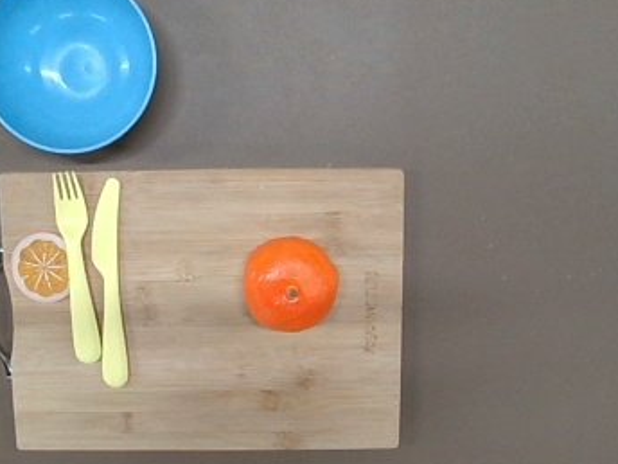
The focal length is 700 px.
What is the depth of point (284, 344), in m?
0.579
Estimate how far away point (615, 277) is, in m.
0.583
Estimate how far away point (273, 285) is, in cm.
51.4
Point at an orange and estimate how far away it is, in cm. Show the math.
Position in the image: (290, 272)
Edges: (291, 236), (291, 331)
Apparent span = 331 - 236 = 95 px
Physical span ≈ 7.3 cm
Distance from the camera = focal length · physical span / apparent span = 700 · 7.3 / 95 = 53.8 cm
